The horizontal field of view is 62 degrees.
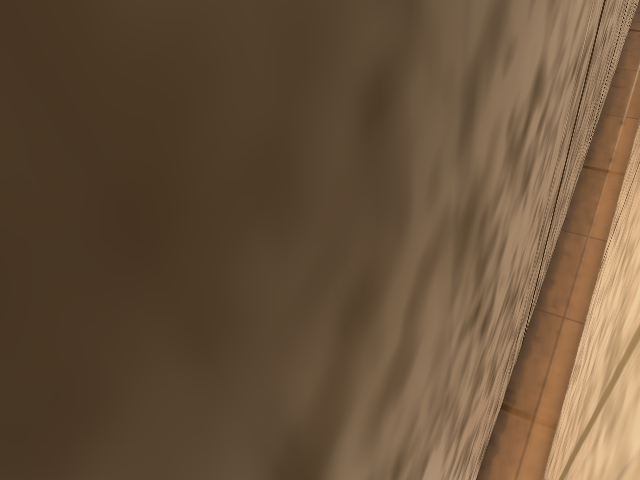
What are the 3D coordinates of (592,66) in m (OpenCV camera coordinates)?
(0.520, -0.331, 1.025)

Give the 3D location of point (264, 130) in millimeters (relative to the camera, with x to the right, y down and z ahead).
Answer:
(-12, -25, 120)

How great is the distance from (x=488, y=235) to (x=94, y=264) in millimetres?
406

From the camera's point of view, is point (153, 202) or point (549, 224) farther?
point (549, 224)

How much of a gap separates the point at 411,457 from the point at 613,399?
1.093 feet

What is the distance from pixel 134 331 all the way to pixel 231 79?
2.04 inches

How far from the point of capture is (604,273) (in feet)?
4.79

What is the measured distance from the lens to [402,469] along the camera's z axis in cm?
39.4

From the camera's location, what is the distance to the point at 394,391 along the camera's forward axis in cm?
30.3

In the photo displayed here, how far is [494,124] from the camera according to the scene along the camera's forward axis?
34.7cm

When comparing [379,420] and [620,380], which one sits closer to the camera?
[379,420]

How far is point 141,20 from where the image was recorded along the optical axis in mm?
83

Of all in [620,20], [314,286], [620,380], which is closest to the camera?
[314,286]

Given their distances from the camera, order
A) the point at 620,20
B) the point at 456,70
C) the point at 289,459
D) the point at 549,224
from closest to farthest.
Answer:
1. the point at 289,459
2. the point at 456,70
3. the point at 549,224
4. the point at 620,20

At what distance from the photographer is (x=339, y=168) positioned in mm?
160

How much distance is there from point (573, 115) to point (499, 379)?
1.790 ft

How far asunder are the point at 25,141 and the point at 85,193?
0.01 meters

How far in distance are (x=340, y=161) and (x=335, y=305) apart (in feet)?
0.18

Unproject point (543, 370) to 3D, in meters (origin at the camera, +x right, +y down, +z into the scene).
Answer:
(0.652, 0.381, 1.568)

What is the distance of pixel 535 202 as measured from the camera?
2.460ft

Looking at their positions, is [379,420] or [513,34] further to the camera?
[513,34]

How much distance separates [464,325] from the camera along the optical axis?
47.2 centimetres

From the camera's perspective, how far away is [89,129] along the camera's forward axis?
0.263ft
